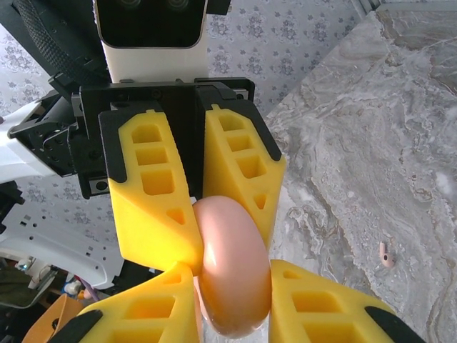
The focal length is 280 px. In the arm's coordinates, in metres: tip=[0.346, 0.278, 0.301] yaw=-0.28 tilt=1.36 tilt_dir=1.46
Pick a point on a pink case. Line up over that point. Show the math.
Pink case: at (233, 274)
Going straight down, the gripper lands at: (232, 277)
Offset right in the image ~ 0.009 m
Offset up in the image ~ -0.007 m
Image right, in the arm's axes = (cos(yaw), sin(yaw)) = (cos(-0.28), sin(-0.28)) = (0.961, -0.276)
Image up, in the arm's axes = (-sin(yaw), cos(yaw)) = (0.276, 0.961)
Move = offset right * image right + offset up * image up = 0.009 * (0.961, -0.276) + (-0.007) * (0.276, 0.961) = (0.007, -0.009) m
Goal = tip + move = (0.346, 0.278) + (0.007, -0.009) = (0.353, 0.269) m
Distance to move = sqrt(0.007**2 + (-0.009)**2) = 0.011 m
Lined up already (within 0.02 m)? 0.011 < 0.02, so yes
